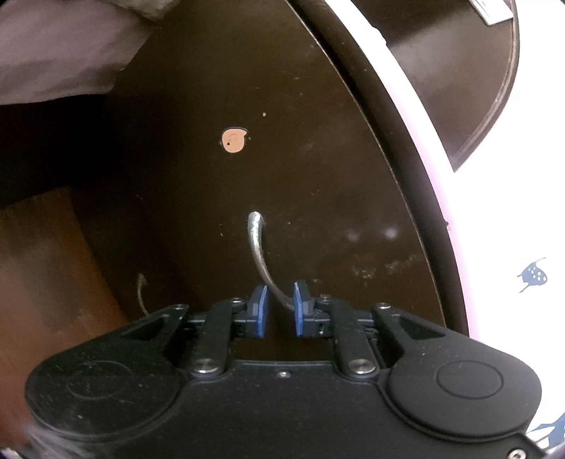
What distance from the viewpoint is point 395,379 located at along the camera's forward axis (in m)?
0.05

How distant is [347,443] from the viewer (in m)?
0.03

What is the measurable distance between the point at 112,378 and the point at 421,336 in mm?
90

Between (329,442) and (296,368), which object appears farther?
(296,368)

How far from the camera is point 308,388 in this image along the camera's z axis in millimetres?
50

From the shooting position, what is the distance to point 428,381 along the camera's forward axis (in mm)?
46

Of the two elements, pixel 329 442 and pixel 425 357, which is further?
pixel 425 357

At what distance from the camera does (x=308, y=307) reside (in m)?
0.11

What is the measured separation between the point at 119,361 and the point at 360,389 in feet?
0.19

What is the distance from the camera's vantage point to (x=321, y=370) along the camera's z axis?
57 millimetres

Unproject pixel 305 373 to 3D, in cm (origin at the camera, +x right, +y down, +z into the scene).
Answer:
(0.5, 3.4, 5.6)

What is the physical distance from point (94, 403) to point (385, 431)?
0.06 metres

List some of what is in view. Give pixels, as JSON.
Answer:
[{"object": "curved metal handle", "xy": [256, 240]}]

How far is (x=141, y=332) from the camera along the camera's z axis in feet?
0.24

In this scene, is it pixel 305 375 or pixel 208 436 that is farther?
pixel 305 375

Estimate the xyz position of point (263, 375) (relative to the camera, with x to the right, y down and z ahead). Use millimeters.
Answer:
(-5, 33, 54)

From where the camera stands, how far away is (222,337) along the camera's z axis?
0.235ft
